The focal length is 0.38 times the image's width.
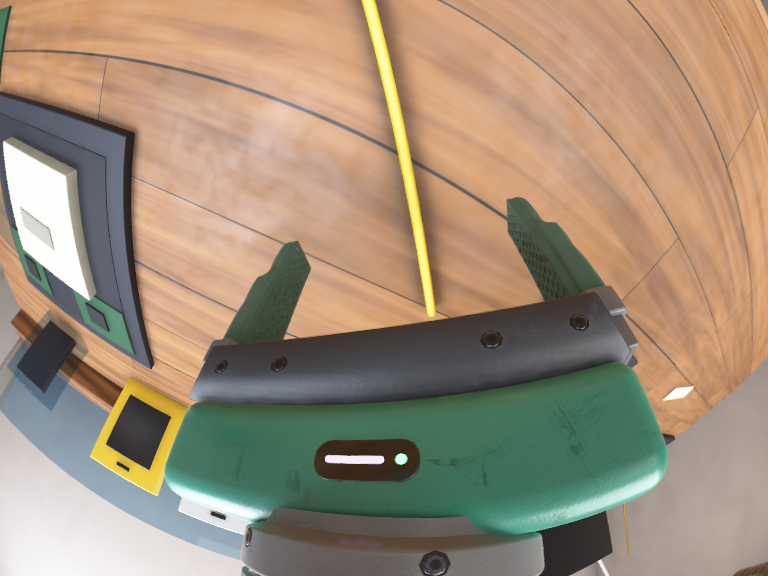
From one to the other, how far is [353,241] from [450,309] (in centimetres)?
12.3

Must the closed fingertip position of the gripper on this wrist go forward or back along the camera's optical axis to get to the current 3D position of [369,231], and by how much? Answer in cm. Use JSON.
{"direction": "forward", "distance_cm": 9.8}

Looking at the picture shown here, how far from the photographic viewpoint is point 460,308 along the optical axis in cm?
29.7

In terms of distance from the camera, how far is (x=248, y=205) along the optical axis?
23.6 cm

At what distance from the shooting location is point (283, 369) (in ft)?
0.219

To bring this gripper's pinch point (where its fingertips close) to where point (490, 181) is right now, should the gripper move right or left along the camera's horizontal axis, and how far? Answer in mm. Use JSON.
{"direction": "right", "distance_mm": 76}

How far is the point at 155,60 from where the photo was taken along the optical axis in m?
0.143

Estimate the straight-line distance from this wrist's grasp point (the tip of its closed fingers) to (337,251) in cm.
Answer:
12.4

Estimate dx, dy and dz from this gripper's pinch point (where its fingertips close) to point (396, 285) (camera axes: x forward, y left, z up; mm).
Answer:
(133, -3, -26)

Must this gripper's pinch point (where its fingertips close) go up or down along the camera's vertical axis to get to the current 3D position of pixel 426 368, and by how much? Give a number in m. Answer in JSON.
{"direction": "down", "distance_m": 0.044}

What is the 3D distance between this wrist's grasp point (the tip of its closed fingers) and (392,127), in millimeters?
99

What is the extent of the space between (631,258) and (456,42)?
0.910 feet

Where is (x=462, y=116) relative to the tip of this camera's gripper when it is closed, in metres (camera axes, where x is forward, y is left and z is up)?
(0.033, -0.048, 0.097)

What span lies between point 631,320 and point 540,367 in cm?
39.6

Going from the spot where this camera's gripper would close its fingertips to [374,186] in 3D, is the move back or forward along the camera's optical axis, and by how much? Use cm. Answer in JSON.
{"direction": "forward", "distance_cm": 7.3}

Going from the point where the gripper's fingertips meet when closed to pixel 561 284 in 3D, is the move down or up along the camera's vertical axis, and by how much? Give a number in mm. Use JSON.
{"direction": "down", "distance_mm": 27}

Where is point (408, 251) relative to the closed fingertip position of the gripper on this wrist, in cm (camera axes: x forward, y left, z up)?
(10.9, -1.3, 0.4)

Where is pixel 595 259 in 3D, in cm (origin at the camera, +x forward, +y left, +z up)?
(24.8, -21.8, 2.9)

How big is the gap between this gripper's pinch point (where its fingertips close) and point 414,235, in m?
0.084

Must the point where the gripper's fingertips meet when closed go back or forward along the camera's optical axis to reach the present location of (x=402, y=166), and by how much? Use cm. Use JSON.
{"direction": "forward", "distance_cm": 4.5}
